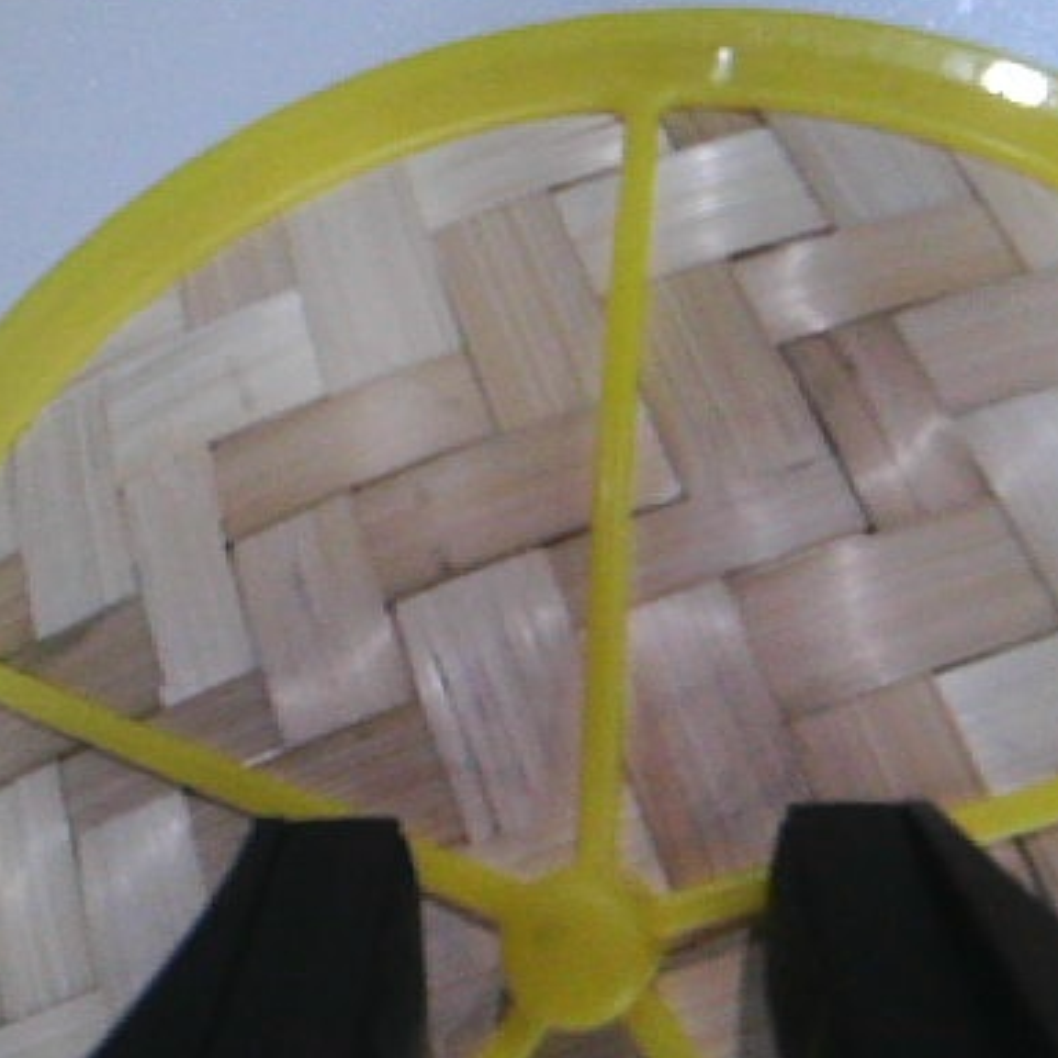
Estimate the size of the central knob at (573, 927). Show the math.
True size ≈ 1.6 cm
Opposite edges: (559, 871), (600, 1026)
Apparent size = sqrt((600 - 559)^2 + (1026 - 871)^2) = 160 px
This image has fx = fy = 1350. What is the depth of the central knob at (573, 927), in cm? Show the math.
Depth = focal length * true size / apparent size = 1350 * 1.6 / 160 = 13.5 cm
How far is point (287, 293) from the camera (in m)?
0.172
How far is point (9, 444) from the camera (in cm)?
17.7
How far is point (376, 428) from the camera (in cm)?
16.1
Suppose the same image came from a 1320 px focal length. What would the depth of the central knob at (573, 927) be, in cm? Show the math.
Depth = focal length * true size / apparent size = 1320 * 1.6 / 160 = 13.2 cm
